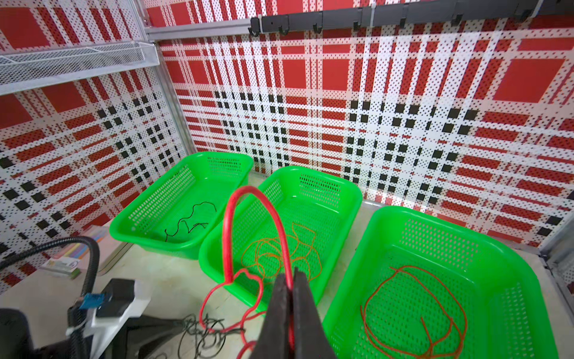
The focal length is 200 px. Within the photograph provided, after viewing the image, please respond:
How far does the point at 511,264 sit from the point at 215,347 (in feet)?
1.807

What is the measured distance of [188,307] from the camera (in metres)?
0.421

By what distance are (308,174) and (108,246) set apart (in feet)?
1.867

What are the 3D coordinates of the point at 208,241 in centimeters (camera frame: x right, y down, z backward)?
(-17.4, 13.1, -43.2)

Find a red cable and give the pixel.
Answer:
(227, 223)

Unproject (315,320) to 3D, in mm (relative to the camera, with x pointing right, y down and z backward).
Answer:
(9, 47, -70)

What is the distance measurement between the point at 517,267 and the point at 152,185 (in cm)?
85.8

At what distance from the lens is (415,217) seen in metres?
0.452

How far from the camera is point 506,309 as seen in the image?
1.115 feet

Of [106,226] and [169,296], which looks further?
[106,226]

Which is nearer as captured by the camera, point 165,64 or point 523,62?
point 523,62

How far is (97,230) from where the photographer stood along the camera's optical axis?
0.585m

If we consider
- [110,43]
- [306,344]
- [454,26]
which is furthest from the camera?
[110,43]

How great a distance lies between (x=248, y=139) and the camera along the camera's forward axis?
77.8 centimetres

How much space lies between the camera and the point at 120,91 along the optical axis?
0.660m

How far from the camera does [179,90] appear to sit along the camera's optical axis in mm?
782

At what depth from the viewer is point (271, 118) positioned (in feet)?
2.220

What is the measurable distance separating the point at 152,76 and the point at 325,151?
68.2 centimetres
